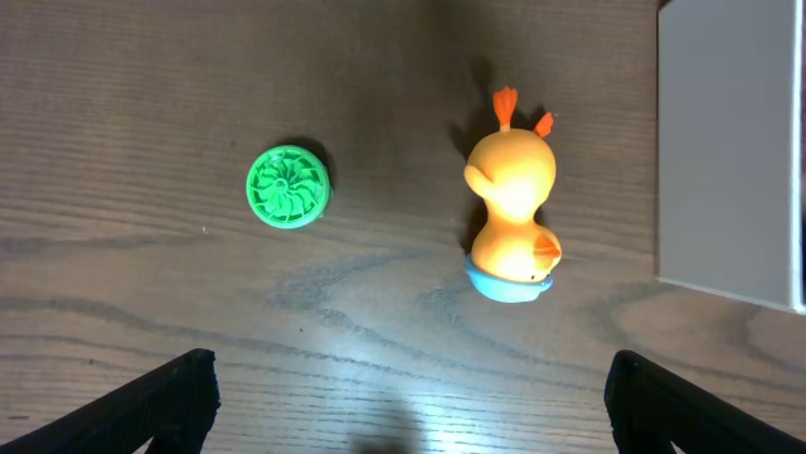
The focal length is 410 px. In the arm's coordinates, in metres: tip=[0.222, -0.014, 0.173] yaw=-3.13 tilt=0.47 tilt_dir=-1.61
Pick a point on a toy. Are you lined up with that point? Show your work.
Toy: pixel (510, 170)
Where the gripper would land: (398, 279)
Offset right in the image ≈ 0.063 m
Offset up in the image ≈ 0.067 m
Image right, in the arm's axes = (cos(yaw), sin(yaw)) = (cos(-3.13), sin(-3.13)) = (-1.000, -0.012)
Image up, in the arm's axes = (-sin(yaw), cos(yaw)) = (0.012, -1.000)
Move = offset right * image right + offset up * image up = 0.063 * (-1.000, -0.012) + 0.067 * (0.012, -1.000) = (-0.062, -0.068) m
Goal = tip + move = (0.222, -0.014) + (-0.062, -0.068) = (0.160, -0.082) m
Length of the move = sqrt((-0.062)^2 + (-0.068)^2) = 0.092 m
Lined up (within 0.02 m)? 0.092 >= 0.02, so no
